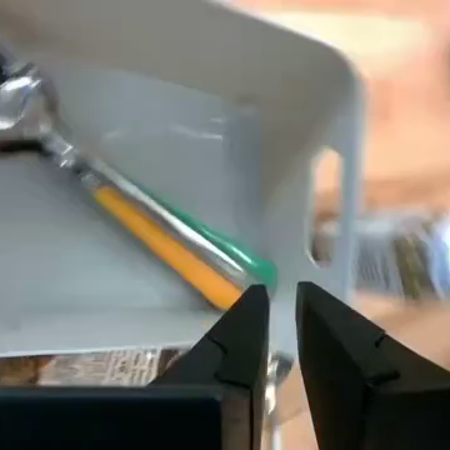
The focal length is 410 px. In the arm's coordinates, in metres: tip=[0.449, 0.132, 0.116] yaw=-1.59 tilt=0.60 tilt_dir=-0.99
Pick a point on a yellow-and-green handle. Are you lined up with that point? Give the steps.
Yellow-and-green handle: pixel (141, 225)
Going straight down, the gripper lands at: (164, 262)
Offset right in the image ~ -0.011 m
Offset up in the image ~ 0.019 m
Image right, in the arm's axes = (cos(yaw), sin(yaw)) = (cos(-1.59), sin(-1.59)) = (-0.019, -1.000)
Image up, in the arm's axes = (-sin(yaw), cos(yaw)) = (1.000, -0.019)
Move = offset right * image right + offset up * image up = -0.011 * (-0.019, -1.000) + 0.019 * (1.000, -0.019) = (0.019, 0.011) m
Goal = tip + move = (0.449, 0.132) + (0.019, 0.011) = (0.468, 0.143) m
Distance to move = sqrt(0.019**2 + 0.011**2) = 0.022 m
Lined up (within 0.02 m)? 0.022 >= 0.02, so no
